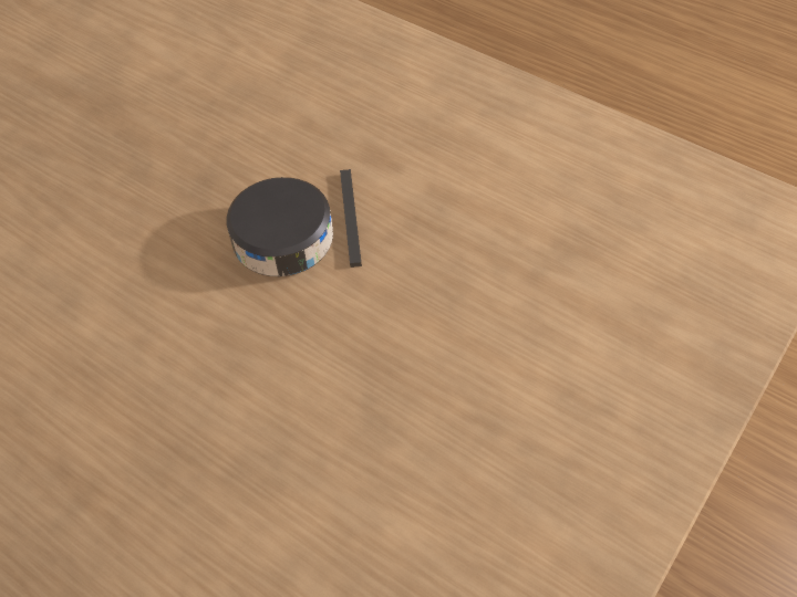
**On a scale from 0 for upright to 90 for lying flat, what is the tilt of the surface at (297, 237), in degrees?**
89

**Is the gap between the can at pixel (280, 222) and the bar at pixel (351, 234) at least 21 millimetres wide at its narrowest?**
nope

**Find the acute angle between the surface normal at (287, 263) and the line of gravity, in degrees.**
90

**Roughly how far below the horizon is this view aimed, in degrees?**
55

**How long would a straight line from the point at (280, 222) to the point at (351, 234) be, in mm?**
63

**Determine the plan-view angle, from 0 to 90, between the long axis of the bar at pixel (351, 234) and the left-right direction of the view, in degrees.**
83

